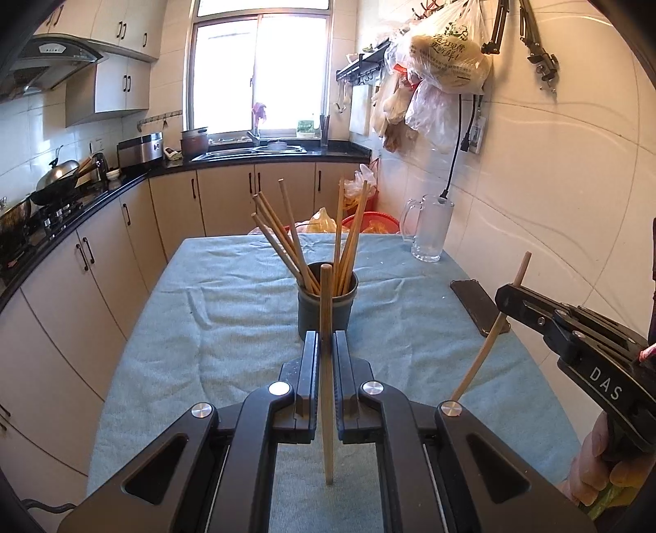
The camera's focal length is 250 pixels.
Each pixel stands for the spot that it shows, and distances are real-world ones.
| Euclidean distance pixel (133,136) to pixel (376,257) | 223 cm |
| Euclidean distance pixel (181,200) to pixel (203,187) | 18 cm |
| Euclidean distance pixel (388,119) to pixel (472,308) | 85 cm |
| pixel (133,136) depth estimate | 142 cm |
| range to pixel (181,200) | 138 cm |
